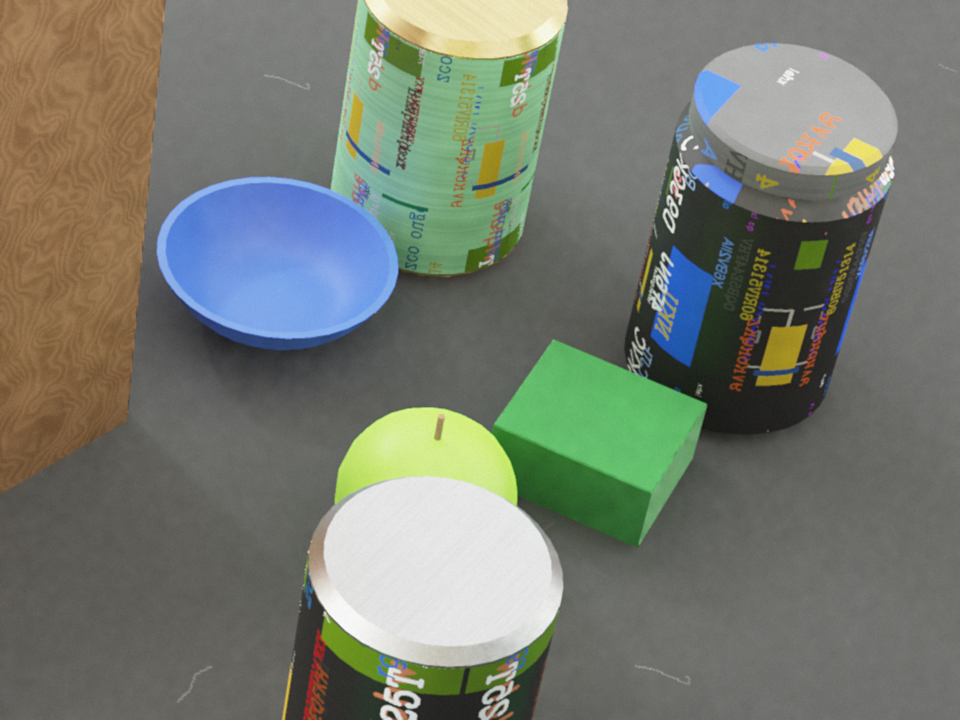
Between the can at (447, 124) and the bowl at (277, 262), the distance is 89 millimeters.
A grasp on the bowl requires a jaw opening of about 86 millimeters.
The estimate for the length of the jar is 129 millimeters.
